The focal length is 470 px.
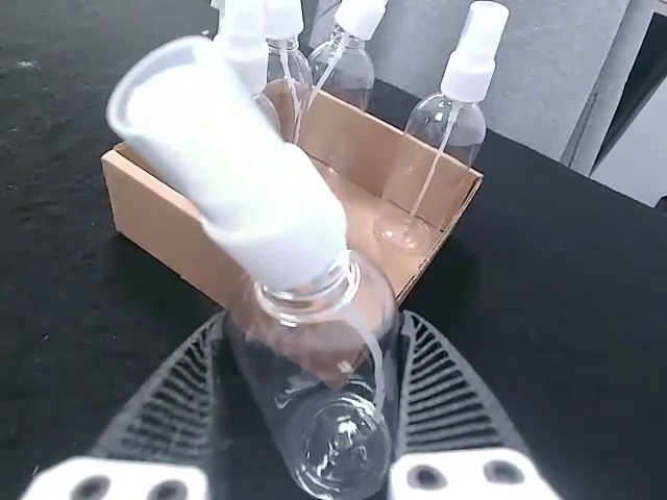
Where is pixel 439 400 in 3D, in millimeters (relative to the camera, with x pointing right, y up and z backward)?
(22, -31, -94)

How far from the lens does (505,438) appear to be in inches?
3.33

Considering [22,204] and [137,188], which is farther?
[22,204]

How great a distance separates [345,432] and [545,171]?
0.33 metres

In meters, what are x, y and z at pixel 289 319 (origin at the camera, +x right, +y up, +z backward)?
(-0.009, -0.017, -0.105)

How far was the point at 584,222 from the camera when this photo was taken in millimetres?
343

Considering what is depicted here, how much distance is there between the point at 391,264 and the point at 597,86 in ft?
1.58

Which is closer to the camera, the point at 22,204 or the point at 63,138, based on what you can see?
the point at 22,204

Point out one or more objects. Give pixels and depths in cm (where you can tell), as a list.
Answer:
- cardboard box (178, 232): 22.4 cm
- clear bottle (325, 365)

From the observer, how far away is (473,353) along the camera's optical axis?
0.25 m

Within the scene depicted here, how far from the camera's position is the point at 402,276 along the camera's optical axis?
277mm

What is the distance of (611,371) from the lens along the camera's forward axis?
0.846 feet

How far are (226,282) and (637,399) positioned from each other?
22.1 cm

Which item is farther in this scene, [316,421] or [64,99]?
[64,99]

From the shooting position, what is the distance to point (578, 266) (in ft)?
1.02

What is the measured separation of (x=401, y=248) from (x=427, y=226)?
2.1cm

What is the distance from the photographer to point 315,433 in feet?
0.40

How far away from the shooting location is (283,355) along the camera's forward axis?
11.0cm
